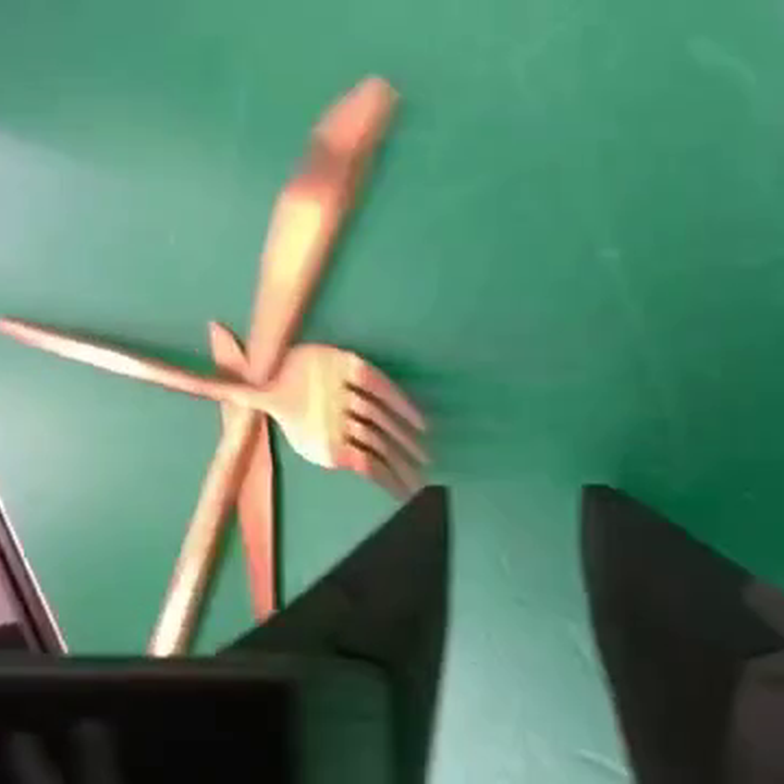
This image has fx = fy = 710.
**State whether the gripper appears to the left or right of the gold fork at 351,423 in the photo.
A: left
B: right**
B: right

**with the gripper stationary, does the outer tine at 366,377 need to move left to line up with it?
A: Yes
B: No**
B: No

